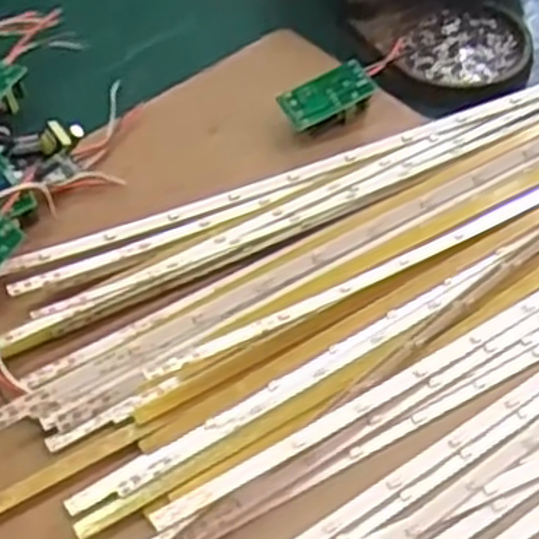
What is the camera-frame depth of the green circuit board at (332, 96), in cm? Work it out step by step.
Opposite edges: (287, 118), (370, 76)
Real size across the line of sight ≈ 3.9 cm
Size in the image = √((370 - 287)² + (118 - 76)²) = 93 px
Focal length ≈ 940 px
Depth = focal length · real size / size in the image = 940 · 3.9 / 93 = 39.4 cm
